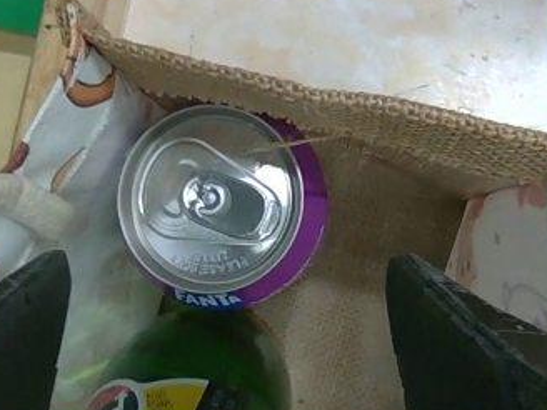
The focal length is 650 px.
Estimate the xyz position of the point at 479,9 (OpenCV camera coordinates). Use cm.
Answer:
(9.1, -8.7, 29.3)

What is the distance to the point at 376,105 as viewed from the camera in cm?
14.5

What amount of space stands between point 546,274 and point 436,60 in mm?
145

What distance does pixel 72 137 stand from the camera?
16.6cm

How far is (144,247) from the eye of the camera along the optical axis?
188 mm

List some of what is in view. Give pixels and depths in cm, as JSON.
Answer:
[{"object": "bag", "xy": [401, 130], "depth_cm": 15.6}]

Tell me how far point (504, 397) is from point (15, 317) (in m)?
0.079

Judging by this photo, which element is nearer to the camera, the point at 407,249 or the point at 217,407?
the point at 217,407

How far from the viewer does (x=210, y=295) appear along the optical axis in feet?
0.618

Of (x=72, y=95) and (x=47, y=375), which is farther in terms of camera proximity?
(x=72, y=95)

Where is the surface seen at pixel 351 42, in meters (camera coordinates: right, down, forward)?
(0.035, -0.074, 0.298)

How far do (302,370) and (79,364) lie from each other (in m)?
0.100

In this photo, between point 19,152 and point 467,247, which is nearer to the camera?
point 19,152

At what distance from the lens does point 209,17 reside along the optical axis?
30.6cm

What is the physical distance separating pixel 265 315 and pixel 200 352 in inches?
3.78

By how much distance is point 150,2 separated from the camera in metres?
0.310

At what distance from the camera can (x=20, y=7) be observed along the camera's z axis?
0.933 feet

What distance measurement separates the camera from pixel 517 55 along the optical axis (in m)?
0.290
